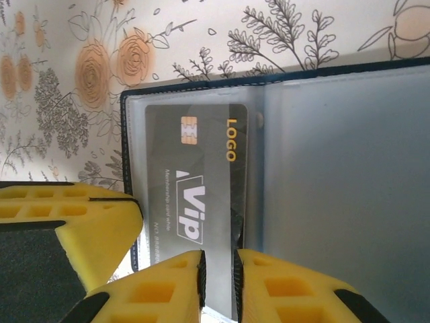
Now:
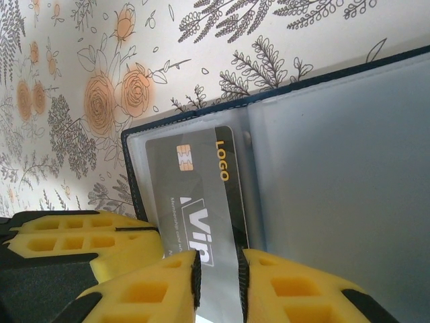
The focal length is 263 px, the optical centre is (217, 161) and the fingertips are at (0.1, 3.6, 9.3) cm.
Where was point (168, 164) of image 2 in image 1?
[169, 134]
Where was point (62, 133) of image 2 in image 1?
[50, 110]
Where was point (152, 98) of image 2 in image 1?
[152, 65]
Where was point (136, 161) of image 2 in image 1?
[132, 126]
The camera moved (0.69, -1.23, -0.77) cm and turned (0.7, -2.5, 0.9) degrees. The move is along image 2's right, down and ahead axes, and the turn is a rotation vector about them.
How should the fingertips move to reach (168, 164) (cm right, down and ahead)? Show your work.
Same point in image 1: (169, 134)
Lens distortion: small
Without the rotation = (169, 134) rotated by (-0.7, 2.5, -0.9) degrees = (180, 138)
Parallax in y = 138 - 164 = -26 px
Pixels from centre = 138 - 161 = -23 px
Depth = (focal length * move down - pixels from centre * move ahead) / parallax = (263 * (-1.23) - (-23) * (-0.77)) / (-26) = (-323.49 - 17.71) / (-26) = -341.2 / (-26) = 13.1 cm
Right of the camera = (x - centre x) * depth / focal length = (168 - 217) * 13.1 / 263 = -2.4 cm
Down from the camera = (y - centre y) * depth / focal length = (164 - 161) * 13.1 / 263 = 0.1 cm
Offset = (right, down, depth) - fingertips = (-2.4, 0.1, 13.1) - (0.1, 3.6, 9.3) = (-2.5, -3.5, 3.8) cm
Between the fingers? no
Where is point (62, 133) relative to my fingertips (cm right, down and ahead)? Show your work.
Same point in image 1: (50, 110)
Lens distortion: small
Without the rotation = (50, 110) rotated by (-0.7, 2.5, -0.9) degrees = (65, 117)
Parallax in y = 117 - 133 = -16 px
Pixels from centre = 117 - 161 = -44 px
Depth = (focal length * move down - pixels from centre * move ahead) / parallax = (263 * (-1.23) - (-44) * (-0.77)) / (-16) = (-323.49 - 33.88) / (-16) = -357.37 / (-16) = 22.3 cm
Right of the camera ≈ -13.3 cm
Down from the camera ≈ -2.4 cm
Offset = (right, down, depth) - fingertips = (-13.3, -2.4, 22.3) - (0.1, 3.6, 9.3) = (-13.4, -6.0, 13.0) cm
Between the fingers? no
